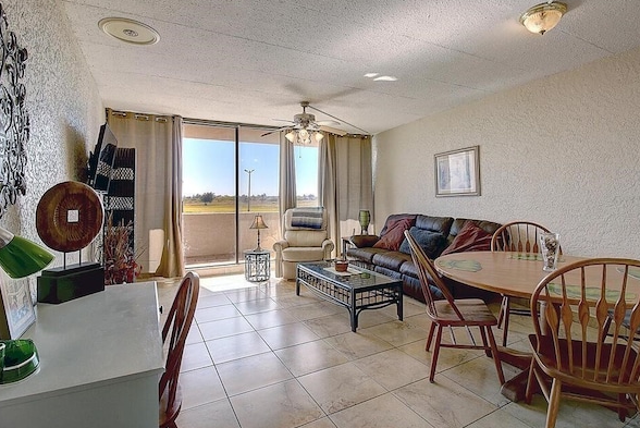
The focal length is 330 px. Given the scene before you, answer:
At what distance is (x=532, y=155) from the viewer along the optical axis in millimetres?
3509

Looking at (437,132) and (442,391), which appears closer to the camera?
(442,391)

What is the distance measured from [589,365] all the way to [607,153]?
2280 mm

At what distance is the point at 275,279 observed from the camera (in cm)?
494

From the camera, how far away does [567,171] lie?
321 cm

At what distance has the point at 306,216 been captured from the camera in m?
5.26

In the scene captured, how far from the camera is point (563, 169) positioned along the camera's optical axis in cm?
324

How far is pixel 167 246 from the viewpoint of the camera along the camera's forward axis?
4.84 metres

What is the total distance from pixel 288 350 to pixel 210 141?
3895 mm

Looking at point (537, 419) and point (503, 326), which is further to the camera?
point (503, 326)

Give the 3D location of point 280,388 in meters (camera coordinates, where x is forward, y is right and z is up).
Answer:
(2.10, -0.25, -1.11)

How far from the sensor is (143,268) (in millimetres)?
4767

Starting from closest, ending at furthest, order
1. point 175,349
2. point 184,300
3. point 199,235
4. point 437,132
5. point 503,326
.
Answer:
point 175,349 < point 184,300 < point 503,326 < point 437,132 < point 199,235

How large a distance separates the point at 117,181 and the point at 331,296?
9.19 ft

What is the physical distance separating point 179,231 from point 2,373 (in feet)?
13.8

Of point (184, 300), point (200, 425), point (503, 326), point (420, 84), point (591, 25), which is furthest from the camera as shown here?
point (420, 84)

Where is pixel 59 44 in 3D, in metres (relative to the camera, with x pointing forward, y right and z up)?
(2.01, -1.63, 1.06)

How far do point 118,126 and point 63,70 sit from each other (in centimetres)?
267

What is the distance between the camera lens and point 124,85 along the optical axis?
11.5ft

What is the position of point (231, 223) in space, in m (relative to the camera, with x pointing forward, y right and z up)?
(5.60, -1.52, -0.17)

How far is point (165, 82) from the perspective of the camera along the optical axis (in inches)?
134

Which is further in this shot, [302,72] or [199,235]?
[199,235]

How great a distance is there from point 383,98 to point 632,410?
11.3 feet
